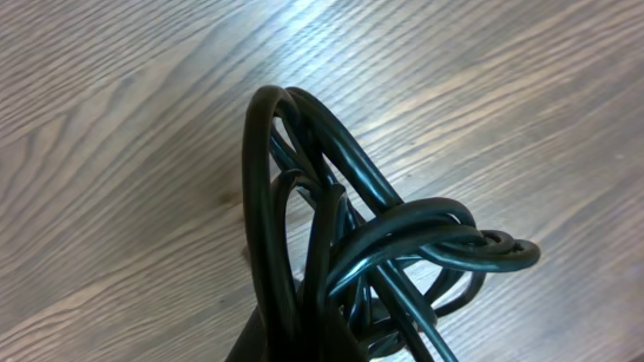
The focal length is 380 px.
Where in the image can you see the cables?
(374, 241)

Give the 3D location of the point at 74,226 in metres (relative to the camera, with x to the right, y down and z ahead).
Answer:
(-0.198, 0.037, 0.296)

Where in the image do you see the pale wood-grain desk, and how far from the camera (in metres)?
(103, 146), 0.286 metres

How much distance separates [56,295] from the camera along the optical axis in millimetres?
306

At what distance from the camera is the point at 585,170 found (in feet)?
1.152

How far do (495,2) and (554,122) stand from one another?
0.372 feet

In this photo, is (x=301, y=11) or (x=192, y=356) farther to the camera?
(x=192, y=356)

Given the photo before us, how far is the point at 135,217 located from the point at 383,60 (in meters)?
0.234

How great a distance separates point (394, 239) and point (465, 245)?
1.08 inches

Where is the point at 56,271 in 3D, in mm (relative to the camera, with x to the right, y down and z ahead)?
(-218, 75, 302)

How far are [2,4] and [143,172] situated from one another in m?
0.149

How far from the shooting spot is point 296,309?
7.8cm

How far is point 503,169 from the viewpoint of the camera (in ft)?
1.113

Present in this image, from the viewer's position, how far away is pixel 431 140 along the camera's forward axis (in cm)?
32.4

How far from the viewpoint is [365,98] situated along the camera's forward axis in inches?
12.11

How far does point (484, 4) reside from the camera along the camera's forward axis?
304 millimetres

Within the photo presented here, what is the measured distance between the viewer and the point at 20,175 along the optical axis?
282mm

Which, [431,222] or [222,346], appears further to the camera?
[222,346]

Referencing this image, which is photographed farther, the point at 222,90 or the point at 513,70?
the point at 513,70
